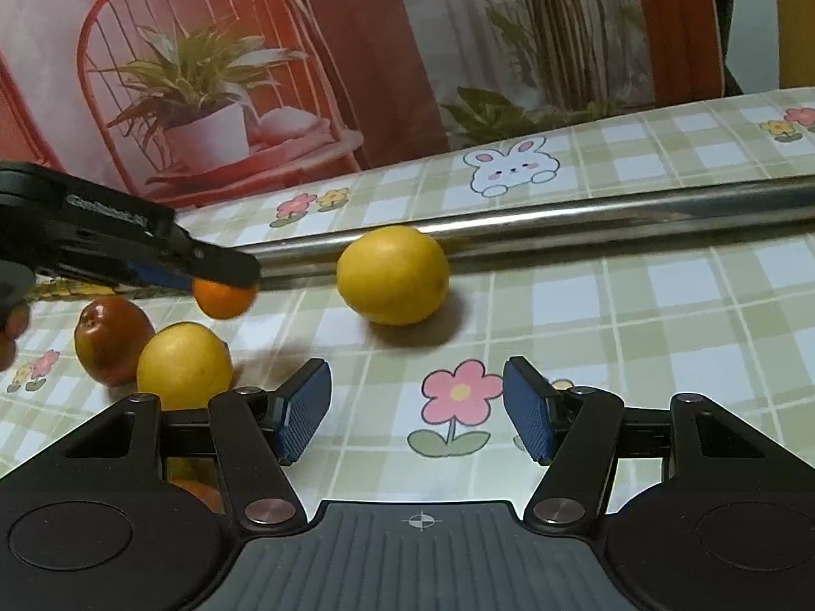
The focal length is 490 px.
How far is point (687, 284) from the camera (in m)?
0.230
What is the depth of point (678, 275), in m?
0.237
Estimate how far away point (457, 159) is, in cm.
42.5
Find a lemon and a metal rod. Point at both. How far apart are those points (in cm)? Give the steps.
Lemon: at (392, 274), depth ≈ 24.8 cm
Metal rod: at (593, 221), depth ≈ 26.1 cm
Offset across the image ≈ 11.4 cm
Depth offset = 26.1 - 24.8 = 1.3 cm
Straight-line distance = √(offset across the image² + depth offset²) = √(11.4² + 1.3²) = 11.5 cm
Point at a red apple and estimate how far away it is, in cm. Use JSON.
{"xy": [111, 334], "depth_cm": 29.1}
